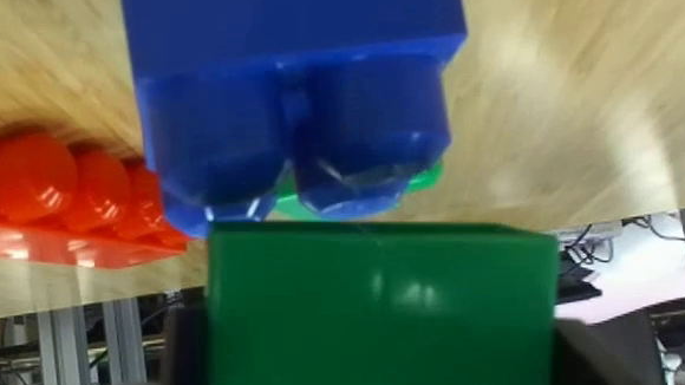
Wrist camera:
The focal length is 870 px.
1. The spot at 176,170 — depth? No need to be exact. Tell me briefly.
The spot at 176,170 sits 16 cm from the camera.
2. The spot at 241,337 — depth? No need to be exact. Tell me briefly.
The spot at 241,337 sits 15 cm from the camera.
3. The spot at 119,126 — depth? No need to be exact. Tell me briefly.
The spot at 119,126 sits 29 cm from the camera.
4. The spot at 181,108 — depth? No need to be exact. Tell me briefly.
The spot at 181,108 sits 16 cm from the camera.
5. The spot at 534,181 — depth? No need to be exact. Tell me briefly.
The spot at 534,181 sits 51 cm from the camera.
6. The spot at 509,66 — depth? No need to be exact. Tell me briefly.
The spot at 509,66 sits 30 cm from the camera.
